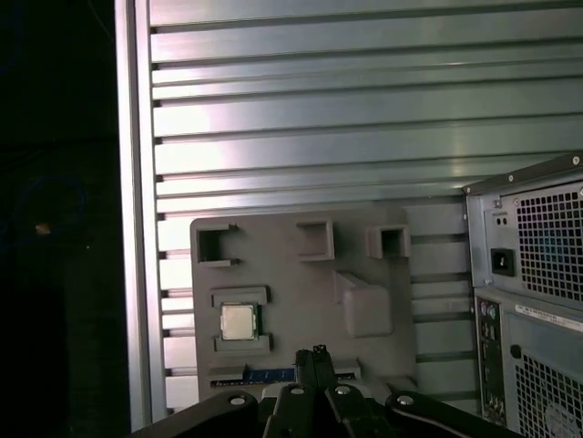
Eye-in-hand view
Which is the far one, the cpu near (239,321) or the spot at pixel (73,113)?
A) the spot at pixel (73,113)
B) the cpu near (239,321)
-> A
Which is the far one, the spot at pixel (98,264) or the spot at pixel (435,383)?
A) the spot at pixel (98,264)
B) the spot at pixel (435,383)
-> A
Which is the far one, the spot at pixel (383,51) or the spot at pixel (364,421)?
A) the spot at pixel (364,421)
B) the spot at pixel (383,51)
-> B
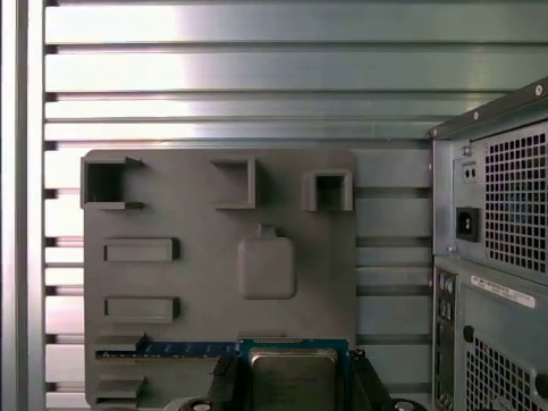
Which is the far one, the cpu near (293,395) or the grey fixture plate near (200,305)?
A) the grey fixture plate
B) the cpu
-> A
